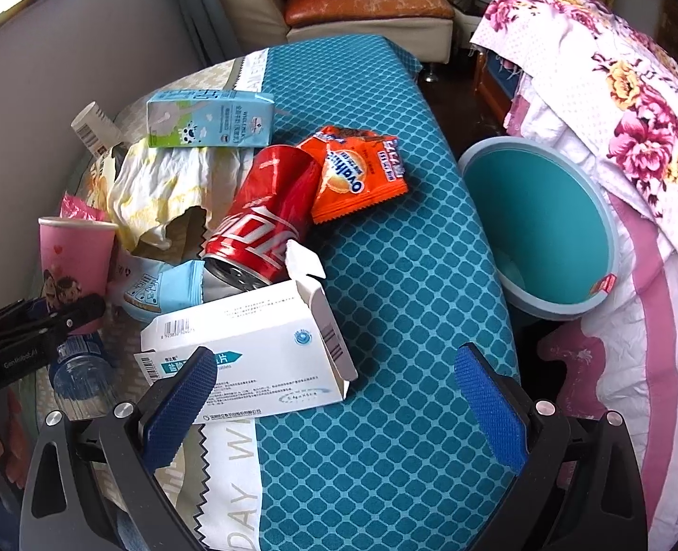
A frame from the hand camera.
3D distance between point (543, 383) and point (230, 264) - 59.2cm
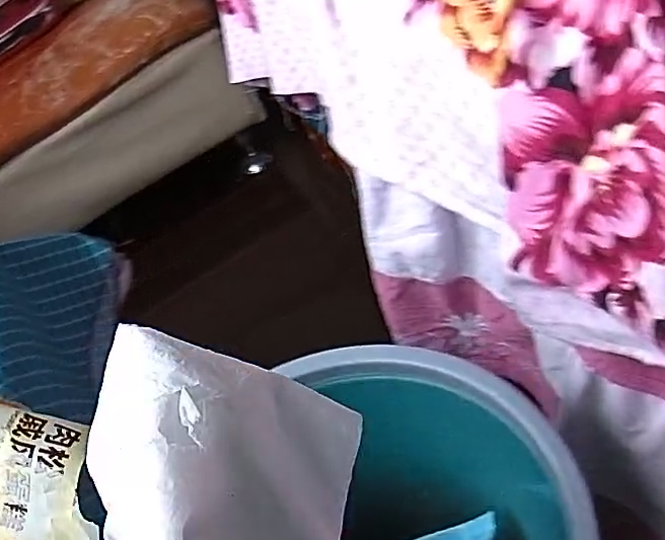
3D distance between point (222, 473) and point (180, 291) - 108.4cm
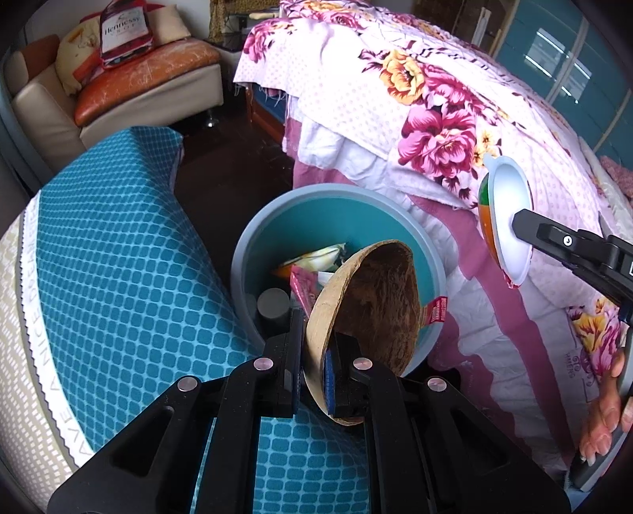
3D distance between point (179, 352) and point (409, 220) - 27.7cm
